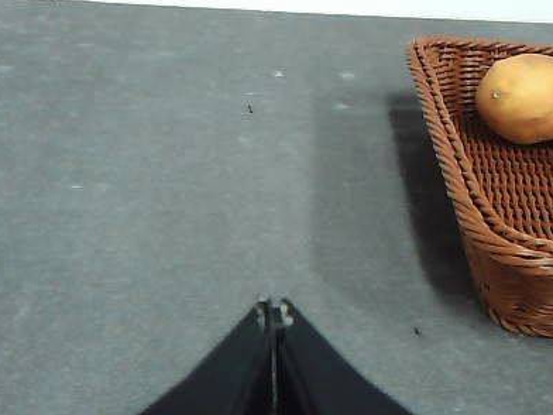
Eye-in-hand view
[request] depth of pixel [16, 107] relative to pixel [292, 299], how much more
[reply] 156 mm
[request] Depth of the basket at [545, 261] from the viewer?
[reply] 258 mm
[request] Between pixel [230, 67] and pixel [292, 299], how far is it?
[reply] 318 mm
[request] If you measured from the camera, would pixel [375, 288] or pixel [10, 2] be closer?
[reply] pixel [375, 288]
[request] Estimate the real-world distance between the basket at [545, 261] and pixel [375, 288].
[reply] 98 mm
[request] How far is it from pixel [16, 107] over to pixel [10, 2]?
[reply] 288 mm
